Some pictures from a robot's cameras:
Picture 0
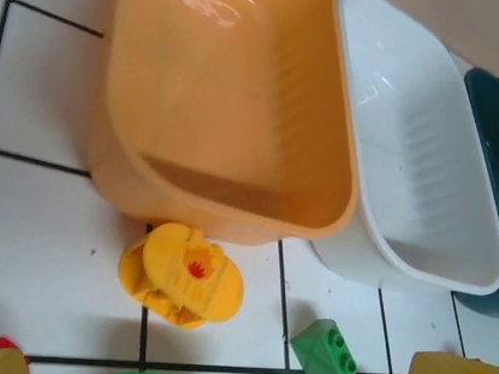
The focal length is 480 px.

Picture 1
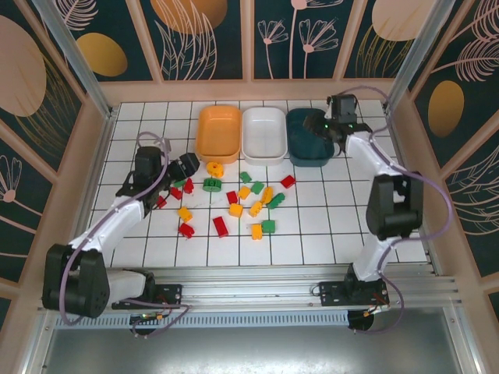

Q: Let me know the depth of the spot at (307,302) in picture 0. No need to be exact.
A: approx. 33 cm
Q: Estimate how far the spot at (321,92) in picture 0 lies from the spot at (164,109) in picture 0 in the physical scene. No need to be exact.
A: approx. 11 cm
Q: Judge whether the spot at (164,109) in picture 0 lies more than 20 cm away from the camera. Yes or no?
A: yes
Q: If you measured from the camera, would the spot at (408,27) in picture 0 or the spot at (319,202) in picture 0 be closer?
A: the spot at (319,202) in picture 0
